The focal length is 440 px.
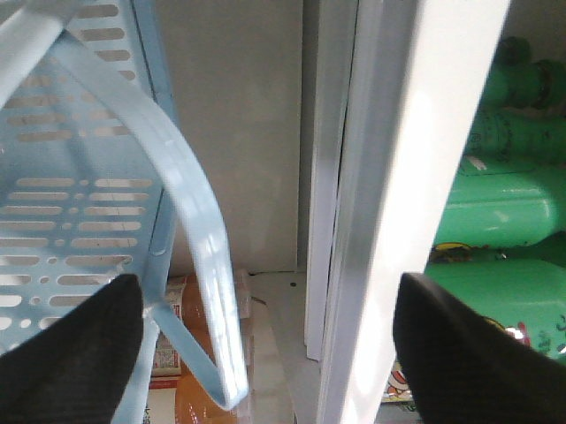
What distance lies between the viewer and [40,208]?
0.35 meters

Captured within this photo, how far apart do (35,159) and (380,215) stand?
33.5 cm

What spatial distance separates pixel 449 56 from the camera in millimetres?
108

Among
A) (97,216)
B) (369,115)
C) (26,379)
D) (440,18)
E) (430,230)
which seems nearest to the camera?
(26,379)

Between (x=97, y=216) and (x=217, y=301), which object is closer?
(x=217, y=301)

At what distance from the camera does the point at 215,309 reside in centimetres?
16.8

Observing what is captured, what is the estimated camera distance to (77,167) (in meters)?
0.38

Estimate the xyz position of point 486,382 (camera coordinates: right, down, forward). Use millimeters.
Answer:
(37, 32, 75)

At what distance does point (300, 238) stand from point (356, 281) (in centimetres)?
52.8

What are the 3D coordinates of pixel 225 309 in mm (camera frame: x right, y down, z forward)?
(-18, 45, 171)

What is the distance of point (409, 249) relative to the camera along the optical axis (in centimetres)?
15.3

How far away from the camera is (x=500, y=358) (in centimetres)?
7.7

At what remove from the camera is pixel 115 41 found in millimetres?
333

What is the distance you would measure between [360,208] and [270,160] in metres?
0.46

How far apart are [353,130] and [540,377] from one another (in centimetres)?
9.0

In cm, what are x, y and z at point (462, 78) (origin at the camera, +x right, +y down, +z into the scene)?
(4.9, -3.0, 11.2)

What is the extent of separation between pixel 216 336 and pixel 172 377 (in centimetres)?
43.9

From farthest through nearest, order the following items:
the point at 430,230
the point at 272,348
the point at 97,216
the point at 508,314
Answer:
1. the point at 272,348
2. the point at 97,216
3. the point at 508,314
4. the point at 430,230

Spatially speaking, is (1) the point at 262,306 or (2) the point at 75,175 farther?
(1) the point at 262,306

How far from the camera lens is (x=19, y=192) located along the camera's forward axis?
1.176 ft

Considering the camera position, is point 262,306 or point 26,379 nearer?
point 26,379

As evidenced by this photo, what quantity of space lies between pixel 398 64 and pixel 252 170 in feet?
1.66

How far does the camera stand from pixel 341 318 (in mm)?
187
